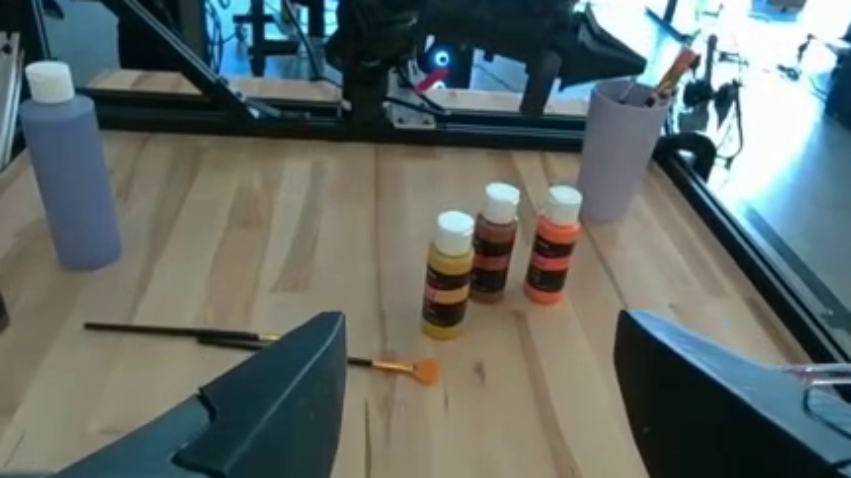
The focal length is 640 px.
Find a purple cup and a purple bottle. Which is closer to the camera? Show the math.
Purple cup: at (624, 123), depth ~ 60.5 cm
Purple bottle: at (58, 111), depth ~ 45.5 cm
Comparison: 45.5 < 60.5
Closer: purple bottle
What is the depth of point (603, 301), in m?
0.554
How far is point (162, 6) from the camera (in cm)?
170.2
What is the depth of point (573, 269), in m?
0.590
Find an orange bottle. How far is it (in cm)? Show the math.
Pixel: (559, 222)
Opposite edges: (540, 303), (569, 188)
Apparent size = sqrt((569 - 540)**2 + (303 - 188)**2) = 119 px
Physical size ~ 10.1 cm
Depth = focal length * physical size / apparent size = 640 * 10.1 / 119 = 54.3 cm
